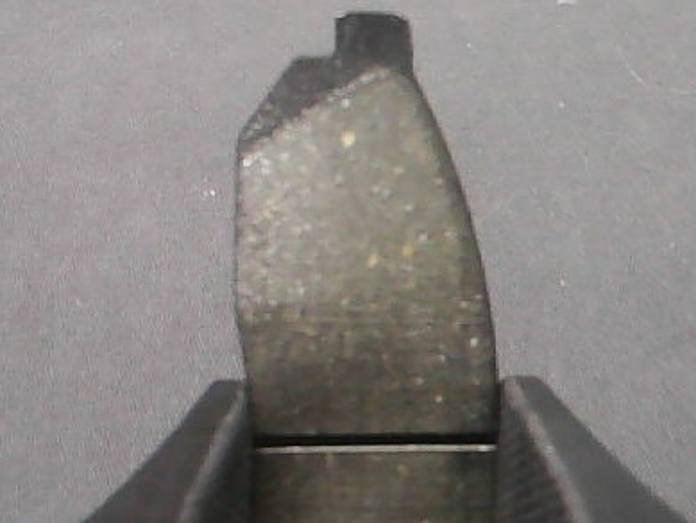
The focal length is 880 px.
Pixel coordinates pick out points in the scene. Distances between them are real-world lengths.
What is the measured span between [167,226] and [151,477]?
308mm

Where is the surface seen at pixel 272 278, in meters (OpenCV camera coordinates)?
(-0.010, 0.002, 0.122)

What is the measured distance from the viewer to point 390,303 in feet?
0.396

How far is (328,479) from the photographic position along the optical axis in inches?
4.84

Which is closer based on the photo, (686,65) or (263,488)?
(263,488)

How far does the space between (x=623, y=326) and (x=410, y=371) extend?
0.810 ft

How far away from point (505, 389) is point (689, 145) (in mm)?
312

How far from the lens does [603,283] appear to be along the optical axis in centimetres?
35.8

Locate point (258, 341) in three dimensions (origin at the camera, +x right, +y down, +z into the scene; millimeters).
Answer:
(-12, 11, 122)

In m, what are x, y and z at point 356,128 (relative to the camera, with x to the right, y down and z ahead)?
(0.001, -0.018, 0.121)

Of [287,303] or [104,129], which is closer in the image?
[287,303]

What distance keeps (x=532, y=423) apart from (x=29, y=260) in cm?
32.6

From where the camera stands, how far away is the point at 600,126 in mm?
403

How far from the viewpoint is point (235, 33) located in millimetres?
460

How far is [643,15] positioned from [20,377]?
0.337 meters

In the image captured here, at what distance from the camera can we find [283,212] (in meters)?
0.121

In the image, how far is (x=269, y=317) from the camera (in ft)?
0.399

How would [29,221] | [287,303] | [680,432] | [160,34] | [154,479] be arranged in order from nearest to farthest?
[154,479], [287,303], [680,432], [29,221], [160,34]

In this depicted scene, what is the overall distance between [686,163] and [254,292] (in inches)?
12.35

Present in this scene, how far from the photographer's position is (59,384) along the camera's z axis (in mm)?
354

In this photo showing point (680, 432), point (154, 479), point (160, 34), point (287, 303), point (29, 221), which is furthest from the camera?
point (160, 34)

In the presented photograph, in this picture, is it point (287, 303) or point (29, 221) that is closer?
point (287, 303)

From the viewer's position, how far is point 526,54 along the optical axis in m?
0.434
